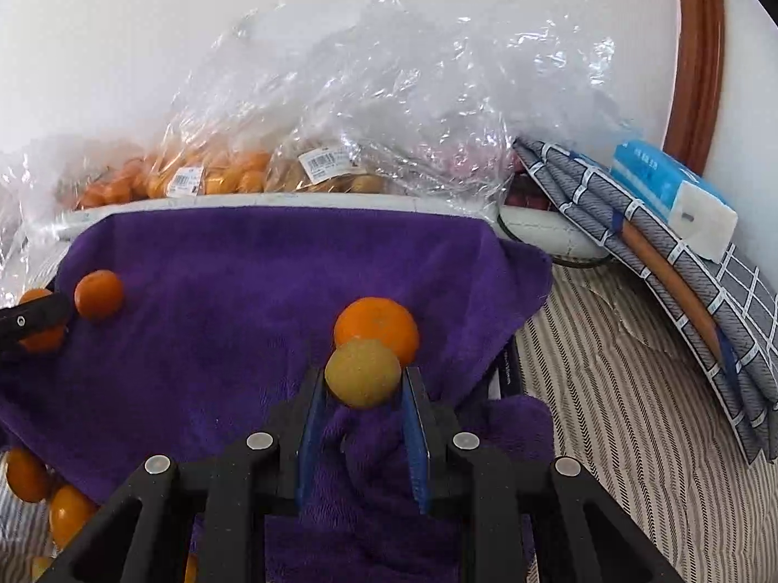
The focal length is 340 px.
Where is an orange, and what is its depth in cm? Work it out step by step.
Location: (381, 323)
Endpoints: (338, 315), (419, 340)
Span in the image = sqrt((419 - 338)^2 + (340 - 315)^2) = 85 px
Real span ≈ 3.9 cm
Depth = focal length * real span / span in the image = 340 * 3.9 / 85 = 15.6 cm
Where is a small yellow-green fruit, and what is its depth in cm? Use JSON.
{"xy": [363, 373], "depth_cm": 11.4}
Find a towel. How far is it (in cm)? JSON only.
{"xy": [224, 301], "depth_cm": 20.3}
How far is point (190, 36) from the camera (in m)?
0.282
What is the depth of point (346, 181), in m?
0.279
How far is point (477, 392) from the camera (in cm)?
14.2
